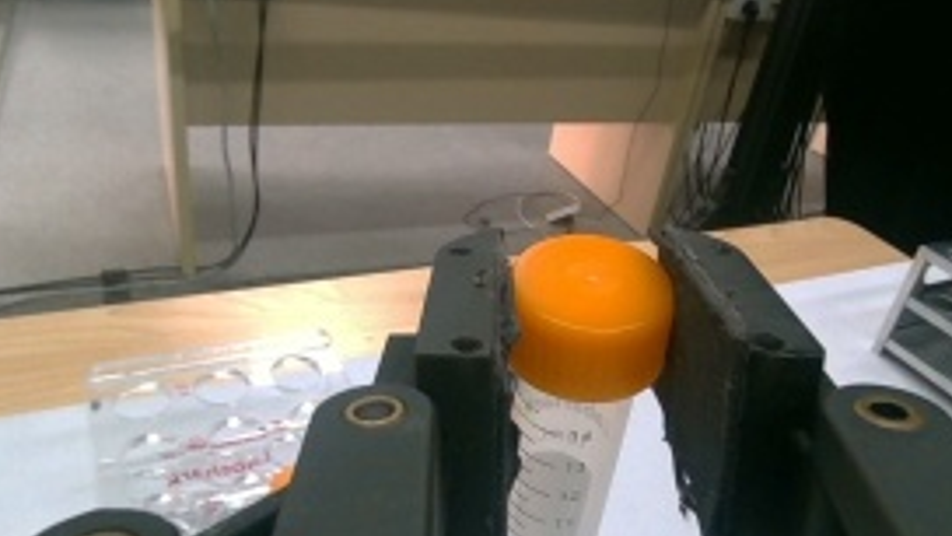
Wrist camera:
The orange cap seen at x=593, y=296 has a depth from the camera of 10 centimeters.
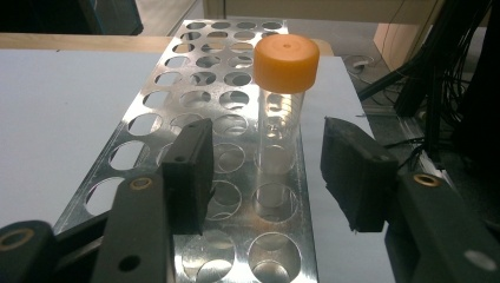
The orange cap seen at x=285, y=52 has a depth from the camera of 8 centimeters.
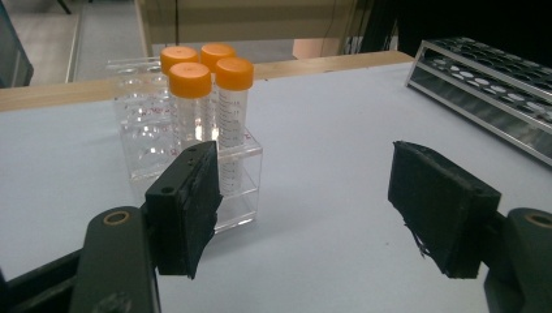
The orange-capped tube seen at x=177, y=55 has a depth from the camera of 16 centimeters.
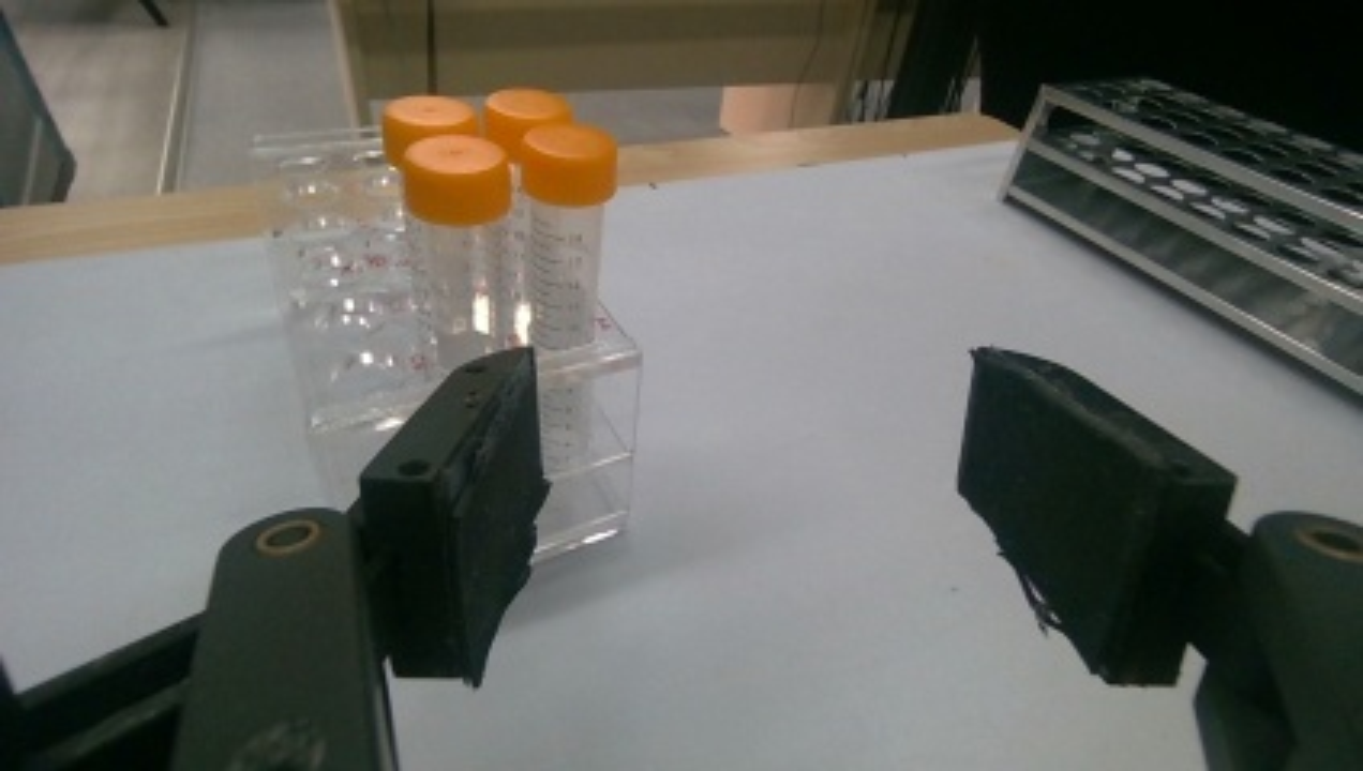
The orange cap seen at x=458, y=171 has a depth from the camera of 13 centimeters.
